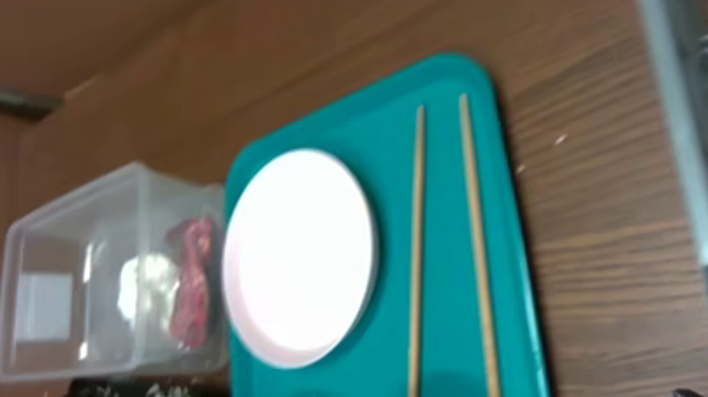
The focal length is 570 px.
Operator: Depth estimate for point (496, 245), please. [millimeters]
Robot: About 387 mm from the camera.
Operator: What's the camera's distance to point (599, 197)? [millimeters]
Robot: Maybe 350 mm.
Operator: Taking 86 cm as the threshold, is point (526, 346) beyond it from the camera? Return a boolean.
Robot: false
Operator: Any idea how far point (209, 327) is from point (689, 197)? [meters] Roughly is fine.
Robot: Approximately 0.44 m.
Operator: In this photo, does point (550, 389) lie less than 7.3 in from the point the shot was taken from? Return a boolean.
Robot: false
